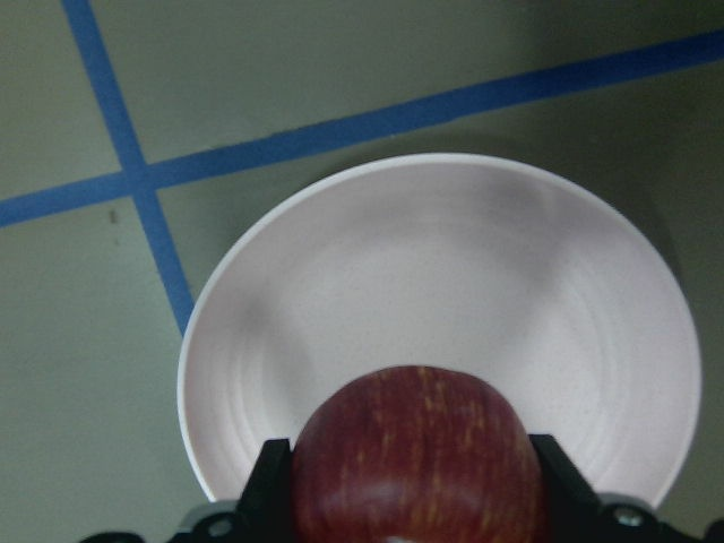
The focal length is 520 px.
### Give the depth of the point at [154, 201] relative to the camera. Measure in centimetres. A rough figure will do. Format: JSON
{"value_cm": 21}

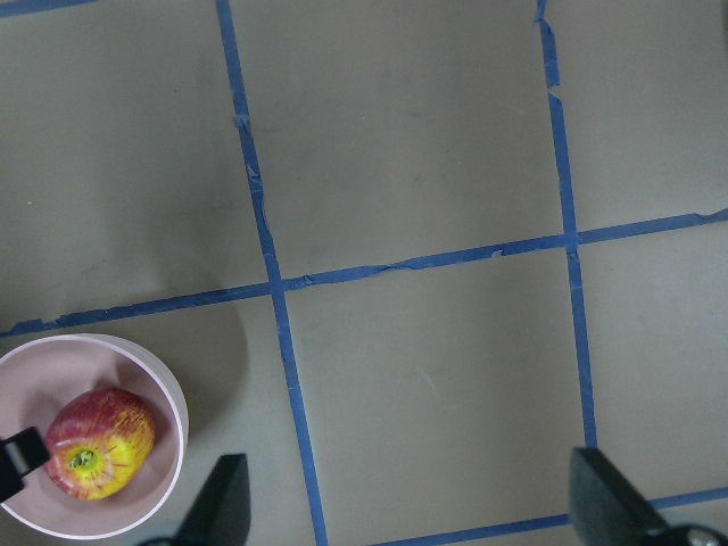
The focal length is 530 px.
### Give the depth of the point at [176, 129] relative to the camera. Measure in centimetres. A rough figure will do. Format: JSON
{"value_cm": 40}

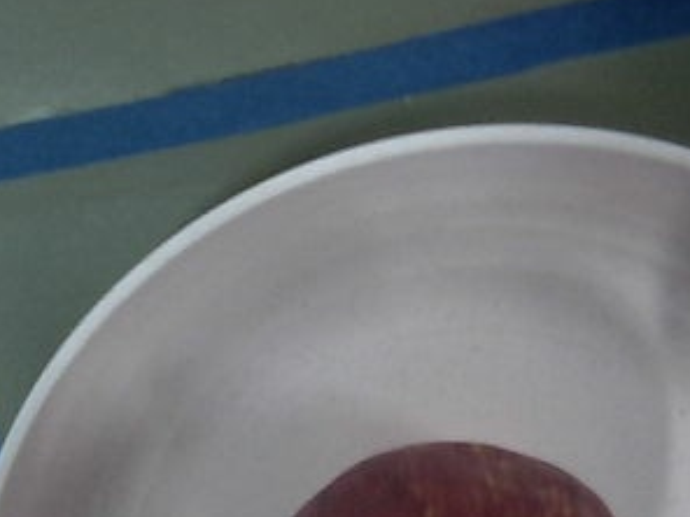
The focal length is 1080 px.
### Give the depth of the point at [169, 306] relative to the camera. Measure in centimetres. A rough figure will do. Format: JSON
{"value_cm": 19}

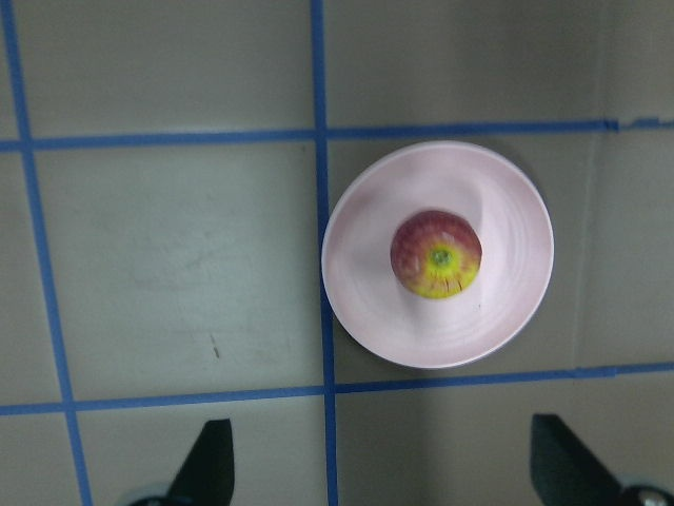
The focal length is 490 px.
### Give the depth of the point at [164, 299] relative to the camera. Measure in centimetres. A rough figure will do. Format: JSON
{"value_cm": 43}

